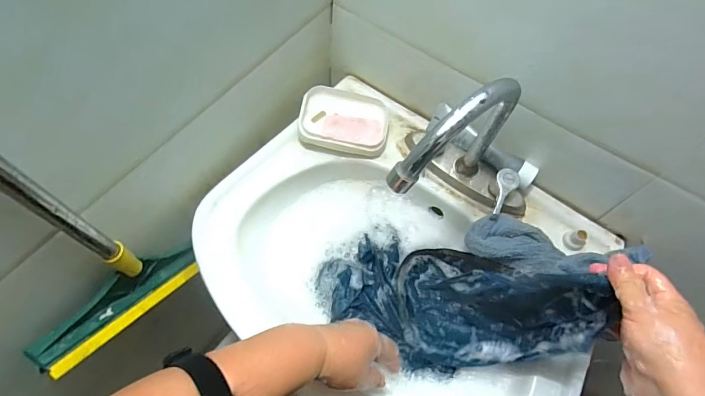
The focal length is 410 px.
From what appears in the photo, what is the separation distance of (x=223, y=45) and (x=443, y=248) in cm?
37.4

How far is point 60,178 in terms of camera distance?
345mm

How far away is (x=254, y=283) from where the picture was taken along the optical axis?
503 millimetres

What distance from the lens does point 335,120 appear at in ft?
1.825

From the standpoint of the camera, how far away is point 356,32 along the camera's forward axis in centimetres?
55.8

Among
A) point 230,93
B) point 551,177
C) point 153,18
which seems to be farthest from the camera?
point 551,177

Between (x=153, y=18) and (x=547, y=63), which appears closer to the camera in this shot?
(x=153, y=18)

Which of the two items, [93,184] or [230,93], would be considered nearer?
[93,184]

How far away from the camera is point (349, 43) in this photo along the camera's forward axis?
57.9 centimetres

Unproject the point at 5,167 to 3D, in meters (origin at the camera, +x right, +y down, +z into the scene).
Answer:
(-0.229, -0.020, 0.271)

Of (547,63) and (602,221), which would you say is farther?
(602,221)

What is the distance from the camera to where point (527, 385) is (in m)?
0.470

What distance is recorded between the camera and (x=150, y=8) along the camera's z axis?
349 mm

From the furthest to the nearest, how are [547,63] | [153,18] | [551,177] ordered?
[551,177]
[547,63]
[153,18]

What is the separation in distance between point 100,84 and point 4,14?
84 mm

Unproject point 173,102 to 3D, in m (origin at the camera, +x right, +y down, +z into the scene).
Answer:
(-0.180, -0.096, 0.412)

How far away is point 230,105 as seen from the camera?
482mm

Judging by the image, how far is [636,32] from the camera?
36.1 cm

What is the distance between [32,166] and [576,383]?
56.4cm

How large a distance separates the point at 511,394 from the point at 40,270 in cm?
50.3

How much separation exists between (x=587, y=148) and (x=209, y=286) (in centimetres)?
45.8

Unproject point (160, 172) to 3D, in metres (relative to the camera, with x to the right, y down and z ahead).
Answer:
(-0.206, -0.028, 0.441)

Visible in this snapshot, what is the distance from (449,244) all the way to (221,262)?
0.987 ft
